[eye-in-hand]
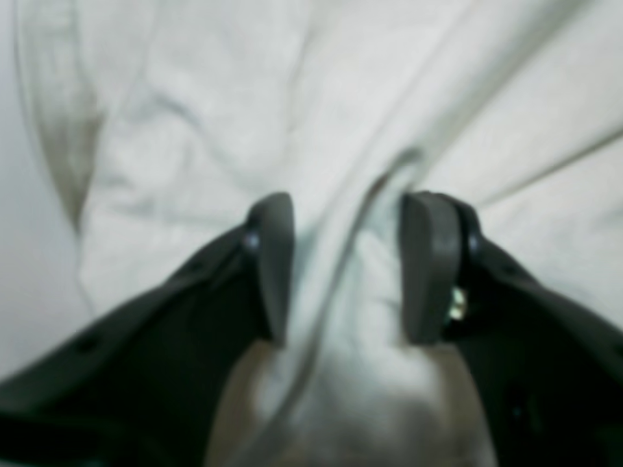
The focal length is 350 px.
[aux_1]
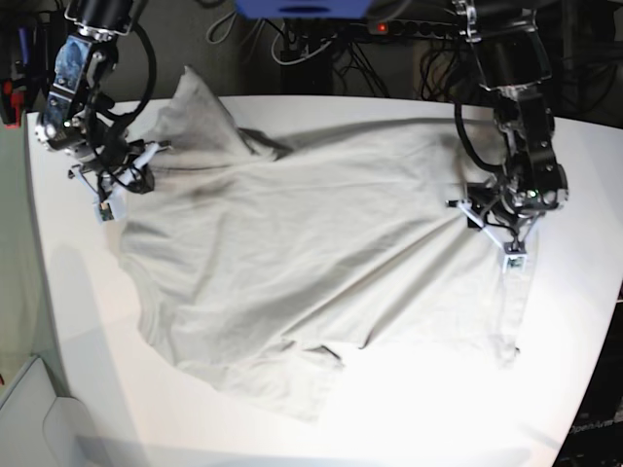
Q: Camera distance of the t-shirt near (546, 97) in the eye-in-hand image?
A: Looks like 10.7 cm.
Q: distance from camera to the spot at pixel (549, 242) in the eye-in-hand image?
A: Somewhere near 10.7 cm.
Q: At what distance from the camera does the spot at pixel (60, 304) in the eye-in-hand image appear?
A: Depth: 14.0 cm.
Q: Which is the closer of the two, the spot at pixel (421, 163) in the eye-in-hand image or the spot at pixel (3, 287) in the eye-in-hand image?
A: Pretty sure it's the spot at pixel (421, 163) in the eye-in-hand image.
